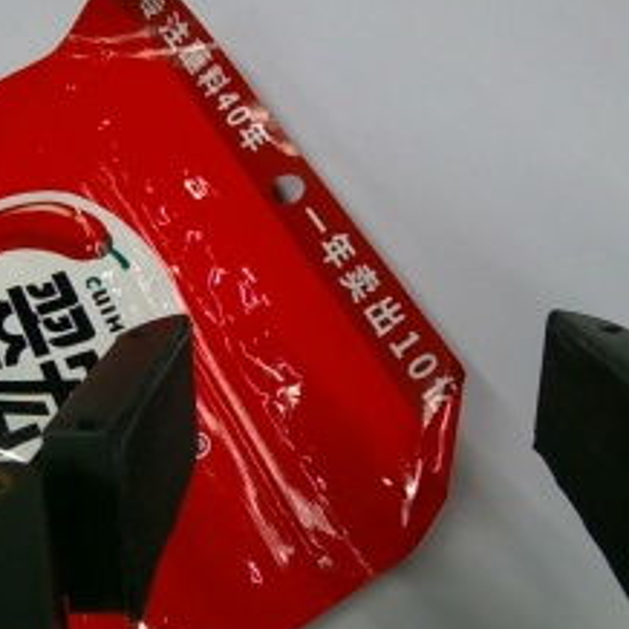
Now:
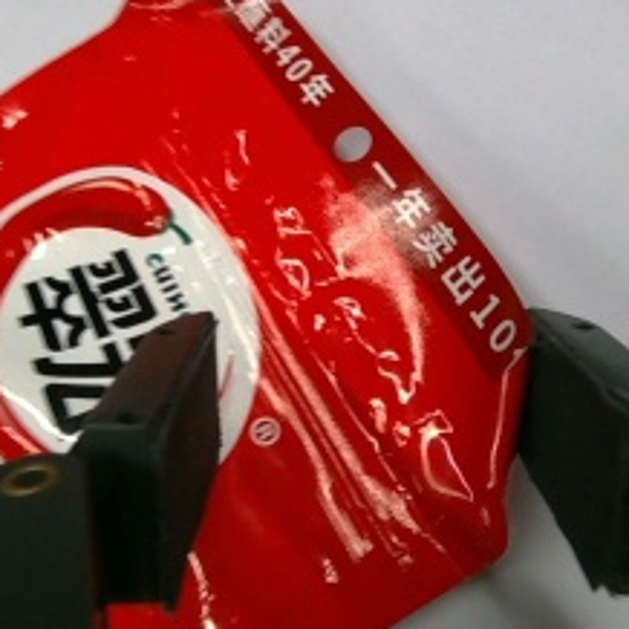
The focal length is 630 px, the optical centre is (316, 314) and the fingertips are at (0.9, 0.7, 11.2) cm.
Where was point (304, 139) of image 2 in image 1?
[242, 180]
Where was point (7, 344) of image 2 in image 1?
out of view
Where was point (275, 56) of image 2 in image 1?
[216, 100]
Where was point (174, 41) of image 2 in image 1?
[117, 76]
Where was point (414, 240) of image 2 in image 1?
[339, 278]
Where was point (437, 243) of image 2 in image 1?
[361, 282]
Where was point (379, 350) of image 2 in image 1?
[303, 373]
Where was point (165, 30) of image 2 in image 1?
[108, 64]
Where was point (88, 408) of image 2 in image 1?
[29, 422]
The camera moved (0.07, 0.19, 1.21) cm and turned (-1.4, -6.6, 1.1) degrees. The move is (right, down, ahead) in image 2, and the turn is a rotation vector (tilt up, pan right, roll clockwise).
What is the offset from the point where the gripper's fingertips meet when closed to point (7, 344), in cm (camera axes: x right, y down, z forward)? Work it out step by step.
Match in image 1: out of view, so can't triangulate
Depth by eye ≈ 13.2 cm
Right of the camera = (x - centre x) × depth / focal length = (7 - 316) × 13.2 / 630 = -6.5 cm
Down from the camera = (y - centre y) × depth / focal length = (344 - 314) × 13.2 / 630 = 0.6 cm
From the fingertips = (right, down, depth) - fingertips = (-6.5, 0.6, 13.2) - (0.9, 0.7, 11.2) = (-7.4, -0.1, 2.0) cm
If I closed now, would that point be between the fingertips? no
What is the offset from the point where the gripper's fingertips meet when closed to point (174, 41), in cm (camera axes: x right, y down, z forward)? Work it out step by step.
Match in image 1: (117, 76)
Lens distortion: small
With the camera's turn undone = (117, 76) rotated by (1.4, 6.6, -1.1) degrees = (188, 69)
Disparity in y = 69 - 41 = 28 px
Pixels from centre = 69 - 314 = -245 px
Depth = (focal length × move down - pixels from centre × move ahead) / disparity = (630 × 0.19 - (-245) × 1.21) / 28 = (119.7 - (-296.45)) / 28 = 416.15 / 28 = 14.9 cm
Right of the camera = (x - centre x) × depth / focal length = (174 - 316) × 14.9 / 630 = -3.4 cm
Down from the camera = (y - centre y) × depth / focal length = (41 - 314) × 14.9 / 630 = -6.5 cm
From the fingertips = (right, down, depth) - fingertips = (-3.4, -6.5, 14.9) - (0.9, 0.7, 11.2) = (-4.3, -7.2, 3.7) cm
If I closed now, would that point be between the fingertips? no
